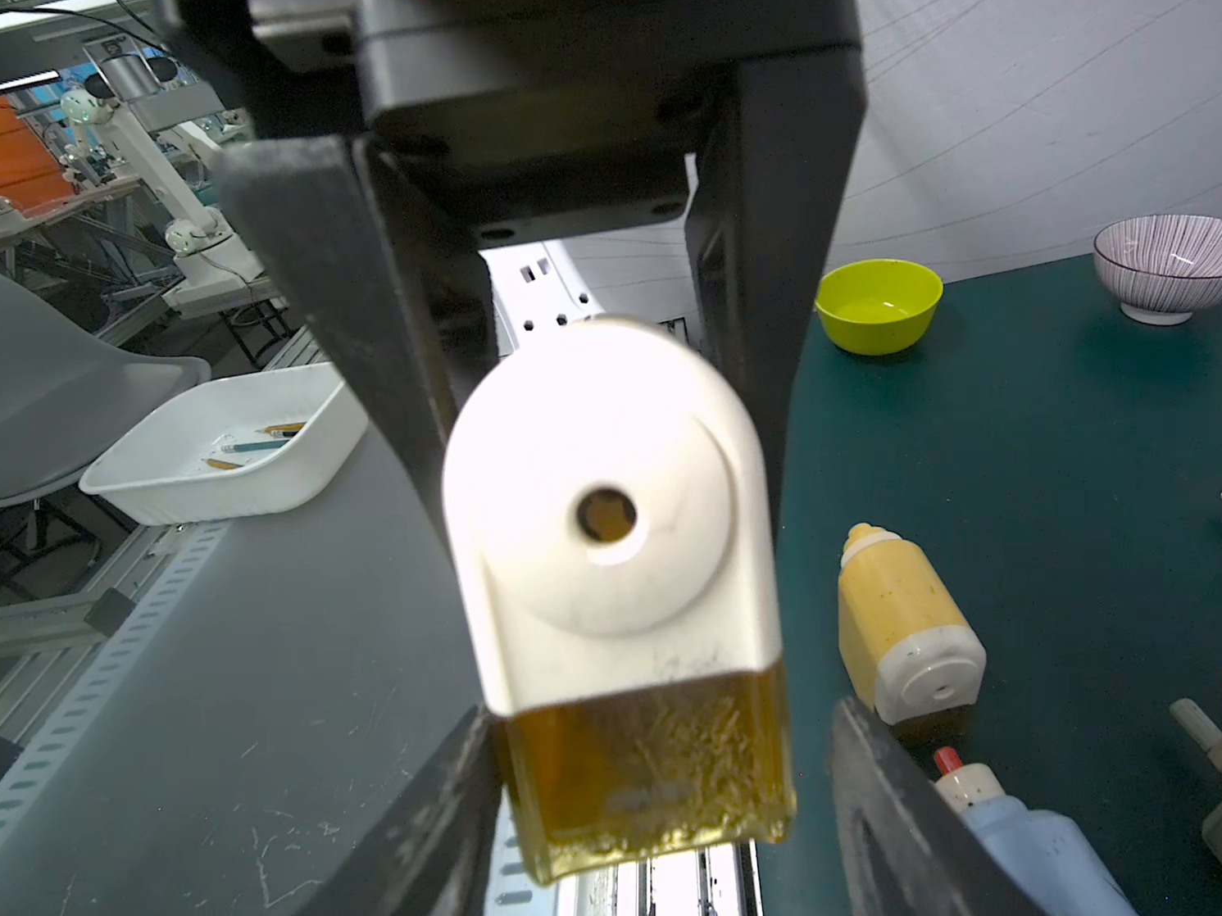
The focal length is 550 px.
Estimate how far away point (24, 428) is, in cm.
84.3
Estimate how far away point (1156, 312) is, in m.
0.478
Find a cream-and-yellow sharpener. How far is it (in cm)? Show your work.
Position in the image: (602, 473)
Edges: (573, 325), (670, 852)
Apparent span = sqrt((670 - 573)**2 + (852 - 325)**2) = 536 px
Physical span ~ 7.6 cm
Depth = focal length * physical span / apparent span = 550 * 7.6 / 536 = 7.8 cm
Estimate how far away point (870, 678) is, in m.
0.272
